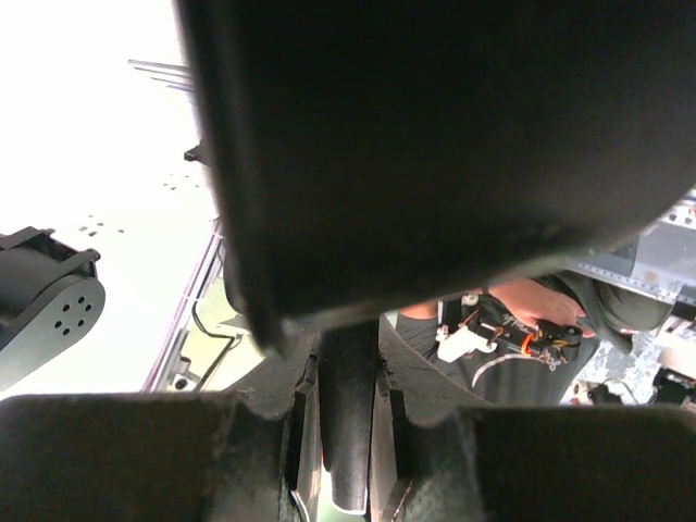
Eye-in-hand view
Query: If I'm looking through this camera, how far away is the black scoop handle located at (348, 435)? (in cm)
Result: approx. 10.2cm
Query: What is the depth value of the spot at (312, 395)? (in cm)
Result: approx. 7.8cm
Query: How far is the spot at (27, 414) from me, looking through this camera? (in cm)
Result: approx. 3.3cm
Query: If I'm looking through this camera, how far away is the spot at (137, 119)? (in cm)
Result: approx. 74.5cm
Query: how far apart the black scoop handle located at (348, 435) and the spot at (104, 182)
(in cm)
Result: approx. 79.2cm
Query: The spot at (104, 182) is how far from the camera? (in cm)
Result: approx. 74.0cm
